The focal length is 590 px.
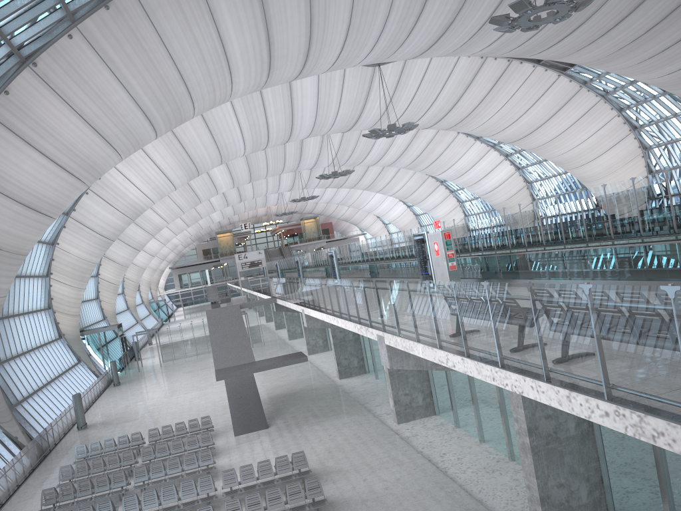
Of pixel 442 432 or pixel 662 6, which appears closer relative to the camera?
pixel 442 432

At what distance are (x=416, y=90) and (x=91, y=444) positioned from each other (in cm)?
3350

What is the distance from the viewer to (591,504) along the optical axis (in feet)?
42.0

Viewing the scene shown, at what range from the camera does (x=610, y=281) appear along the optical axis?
1191cm

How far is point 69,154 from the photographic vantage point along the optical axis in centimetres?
2466

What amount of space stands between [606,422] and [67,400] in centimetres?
3641

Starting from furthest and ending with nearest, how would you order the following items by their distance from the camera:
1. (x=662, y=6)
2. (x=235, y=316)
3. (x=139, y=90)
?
(x=662, y=6), (x=235, y=316), (x=139, y=90)

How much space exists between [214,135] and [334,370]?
19219mm

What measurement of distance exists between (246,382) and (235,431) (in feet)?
12.7

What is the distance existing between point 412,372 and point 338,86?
1037 inches

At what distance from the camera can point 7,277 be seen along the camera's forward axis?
86.7ft

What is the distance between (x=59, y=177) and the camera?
25183mm

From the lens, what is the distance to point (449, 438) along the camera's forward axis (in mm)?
19845

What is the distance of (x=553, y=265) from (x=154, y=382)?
33939mm

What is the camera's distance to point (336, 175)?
194ft

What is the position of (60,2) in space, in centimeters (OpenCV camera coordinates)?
(-894, -807, 1882)

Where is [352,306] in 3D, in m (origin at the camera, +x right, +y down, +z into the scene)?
(0.28, 1.21, 14.06)

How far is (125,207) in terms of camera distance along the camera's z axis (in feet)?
140

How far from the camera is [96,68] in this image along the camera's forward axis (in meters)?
22.4

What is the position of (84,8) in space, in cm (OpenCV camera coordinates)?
(-886, -851, 2038)

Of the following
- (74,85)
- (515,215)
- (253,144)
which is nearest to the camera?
(515,215)

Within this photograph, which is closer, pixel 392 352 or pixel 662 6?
pixel 392 352

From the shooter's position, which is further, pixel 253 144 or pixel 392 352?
pixel 253 144
